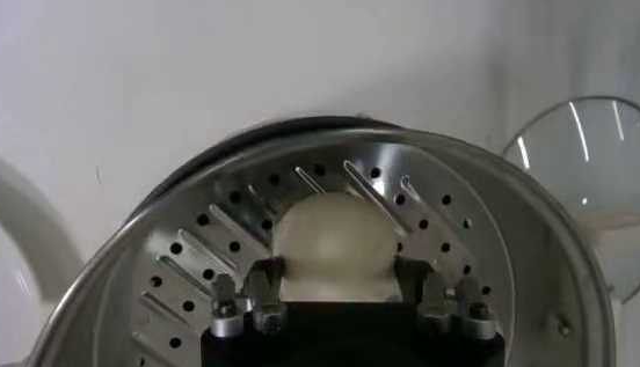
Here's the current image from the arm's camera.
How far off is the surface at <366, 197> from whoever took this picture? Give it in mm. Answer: 245 mm, roughly.
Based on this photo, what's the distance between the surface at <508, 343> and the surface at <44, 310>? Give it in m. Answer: About 0.388 m apart.
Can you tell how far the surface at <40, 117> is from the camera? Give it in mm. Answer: I'd estimate 320 mm.
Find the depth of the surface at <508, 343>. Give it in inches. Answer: The surface at <508, 343> sits about 11.2 in away.
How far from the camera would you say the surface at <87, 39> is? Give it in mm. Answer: Somewhere near 317 mm.
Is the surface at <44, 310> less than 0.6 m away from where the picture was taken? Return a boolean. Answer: true
